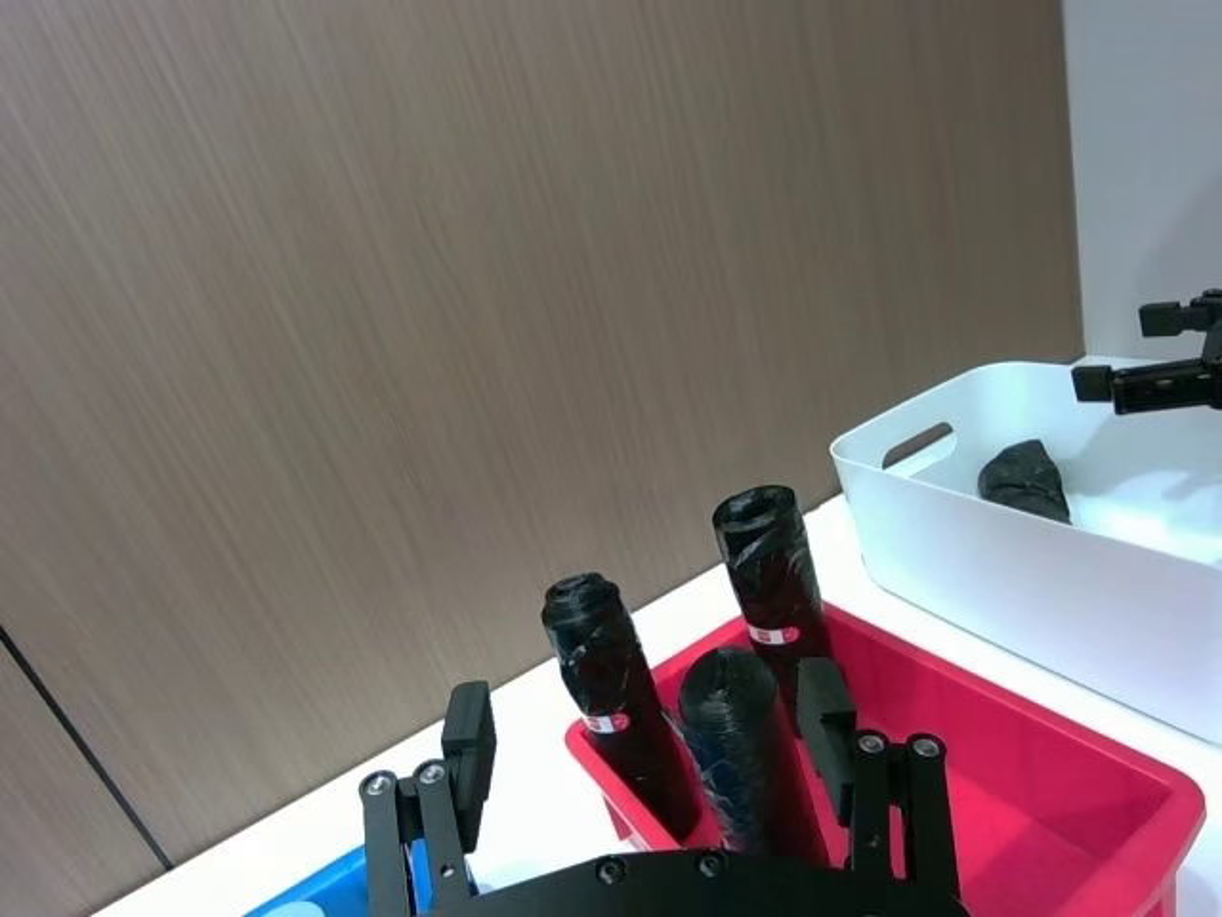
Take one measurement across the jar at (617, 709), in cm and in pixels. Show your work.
True span ≈ 4.0 cm
Edge pixels: (584, 722), (657, 694)
Span in pixels = √((657 - 584)² + (722 - 694)²) = 78 px
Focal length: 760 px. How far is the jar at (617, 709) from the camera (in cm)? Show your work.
Depth = focal length · true span / span in pixels = 760 · 4.0 / 78 = 39.0 cm
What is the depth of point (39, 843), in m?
0.47
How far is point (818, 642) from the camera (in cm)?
41.8
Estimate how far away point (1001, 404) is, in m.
0.61
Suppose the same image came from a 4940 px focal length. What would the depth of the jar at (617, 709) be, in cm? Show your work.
Depth = focal length · true span / span in pixels = 4940 · 4.0 / 78 = 253.3 cm
